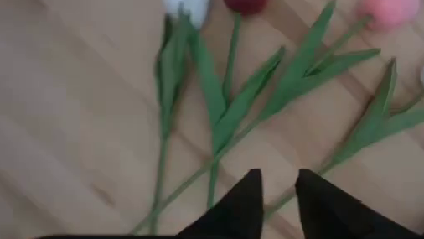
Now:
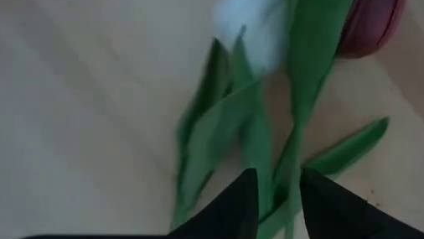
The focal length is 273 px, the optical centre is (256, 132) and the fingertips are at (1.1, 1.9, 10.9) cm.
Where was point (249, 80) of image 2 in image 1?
[192, 31]
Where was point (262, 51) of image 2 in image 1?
[197, 14]
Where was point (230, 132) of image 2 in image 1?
[184, 53]
